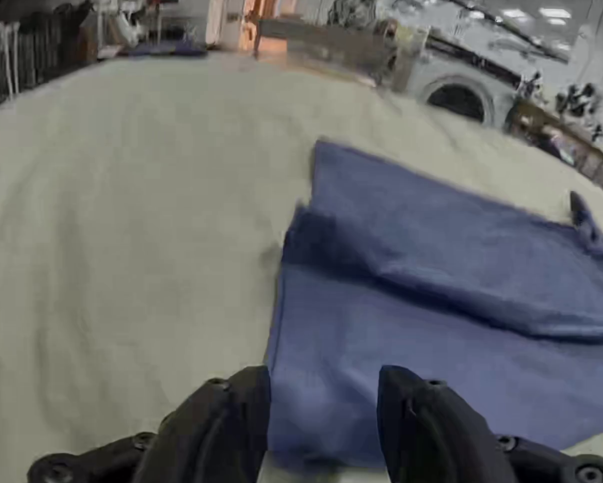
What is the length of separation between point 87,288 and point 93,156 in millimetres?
175

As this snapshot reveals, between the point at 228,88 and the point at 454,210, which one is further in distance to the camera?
the point at 228,88

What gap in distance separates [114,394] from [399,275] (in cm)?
18.8

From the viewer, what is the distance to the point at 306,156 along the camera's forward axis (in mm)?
307

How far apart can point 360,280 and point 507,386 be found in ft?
0.425

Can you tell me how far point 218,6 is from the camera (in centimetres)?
435.7

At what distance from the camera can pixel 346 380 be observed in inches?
5.33

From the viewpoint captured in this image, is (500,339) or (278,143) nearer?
(500,339)

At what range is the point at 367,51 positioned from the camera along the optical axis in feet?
4.088

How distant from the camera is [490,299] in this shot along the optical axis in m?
0.186

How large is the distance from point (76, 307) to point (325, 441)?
0.515 feet

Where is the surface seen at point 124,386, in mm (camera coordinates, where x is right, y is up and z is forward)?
(-89, -71, 112)

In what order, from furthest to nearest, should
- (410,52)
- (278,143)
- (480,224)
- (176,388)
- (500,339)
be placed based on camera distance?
(410,52) → (278,143) → (480,224) → (500,339) → (176,388)

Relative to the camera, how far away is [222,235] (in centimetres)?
19.8

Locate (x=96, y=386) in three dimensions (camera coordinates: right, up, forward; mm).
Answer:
(-104, -72, 108)

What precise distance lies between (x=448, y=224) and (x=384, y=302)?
0.422 ft

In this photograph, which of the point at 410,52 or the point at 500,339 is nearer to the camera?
the point at 500,339

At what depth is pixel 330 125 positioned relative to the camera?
1.318 ft

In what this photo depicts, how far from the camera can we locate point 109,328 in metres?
0.131

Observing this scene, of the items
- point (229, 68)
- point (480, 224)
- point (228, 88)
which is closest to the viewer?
point (480, 224)

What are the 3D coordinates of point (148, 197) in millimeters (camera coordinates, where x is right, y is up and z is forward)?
(-126, 36, 211)

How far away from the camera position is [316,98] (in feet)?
1.686

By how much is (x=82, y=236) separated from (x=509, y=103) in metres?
1.761
